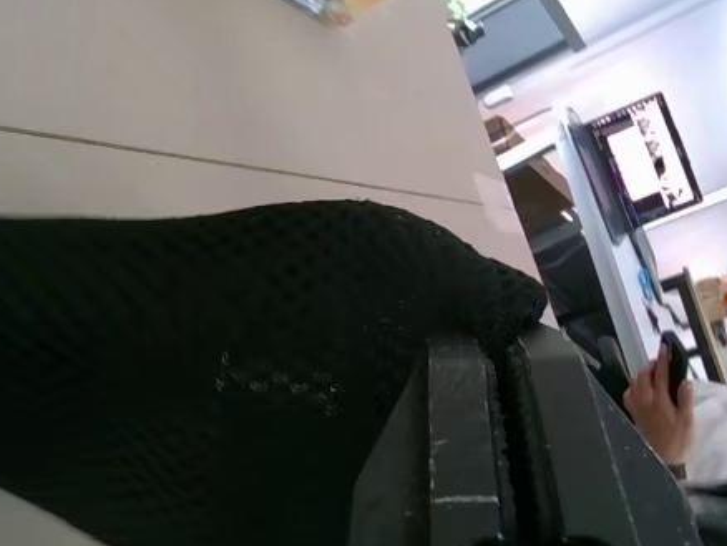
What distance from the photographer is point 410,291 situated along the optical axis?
0.100 metres

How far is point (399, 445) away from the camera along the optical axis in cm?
7.0

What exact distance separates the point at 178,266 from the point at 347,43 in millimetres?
367

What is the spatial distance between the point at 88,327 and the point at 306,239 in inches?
1.67

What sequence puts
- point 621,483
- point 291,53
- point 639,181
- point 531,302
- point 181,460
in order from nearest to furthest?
point 621,483
point 531,302
point 181,460
point 291,53
point 639,181

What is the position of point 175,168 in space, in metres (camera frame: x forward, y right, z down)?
(0.268, -0.074, -0.041)

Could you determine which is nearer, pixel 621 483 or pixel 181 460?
pixel 621 483

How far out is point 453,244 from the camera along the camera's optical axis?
10.1 cm

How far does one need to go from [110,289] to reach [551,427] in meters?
0.082

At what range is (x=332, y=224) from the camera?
10.9 centimetres

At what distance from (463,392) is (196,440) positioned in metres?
0.067

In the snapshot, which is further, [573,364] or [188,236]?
[188,236]

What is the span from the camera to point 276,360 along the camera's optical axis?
0.109 meters

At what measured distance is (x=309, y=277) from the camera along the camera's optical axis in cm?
10.7

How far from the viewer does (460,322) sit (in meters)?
0.094

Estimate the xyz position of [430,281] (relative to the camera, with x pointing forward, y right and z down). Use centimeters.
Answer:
(9.9, 1.0, 0.1)

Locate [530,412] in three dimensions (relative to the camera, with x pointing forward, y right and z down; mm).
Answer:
(70, 18, 15)

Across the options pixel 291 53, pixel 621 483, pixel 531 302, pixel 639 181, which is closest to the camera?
pixel 621 483

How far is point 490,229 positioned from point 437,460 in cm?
53.1

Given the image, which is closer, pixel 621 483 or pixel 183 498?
pixel 621 483

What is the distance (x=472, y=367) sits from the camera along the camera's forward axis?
0.077m

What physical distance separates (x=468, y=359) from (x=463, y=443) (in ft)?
0.054

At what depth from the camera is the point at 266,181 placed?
316 mm
